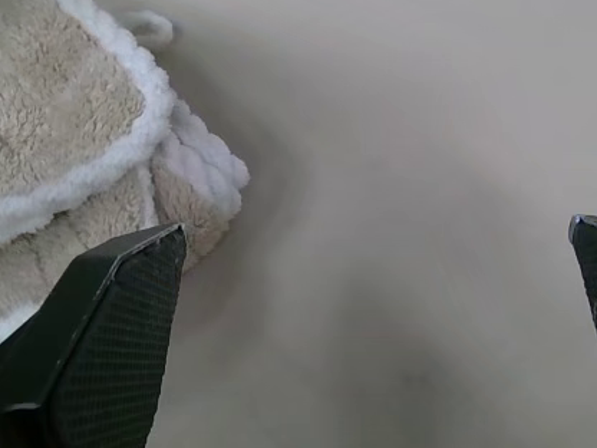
closest between the surface at (x=292, y=173) and the towel at (x=3, y=151): the towel at (x=3, y=151)
closest between the surface at (x=297, y=434) and the surface at (x=316, y=292): the surface at (x=297, y=434)
closest between the surface at (x=99, y=178) and the surface at (x=43, y=158): the surface at (x=99, y=178)
closest between the surface at (x=135, y=138) and the surface at (x=416, y=289): the surface at (x=135, y=138)
Euclidean the towel at (x=3, y=151)–the surface at (x=99, y=178): 46 mm
Euclidean the surface at (x=297, y=434)–the surface at (x=43, y=158): 97 mm
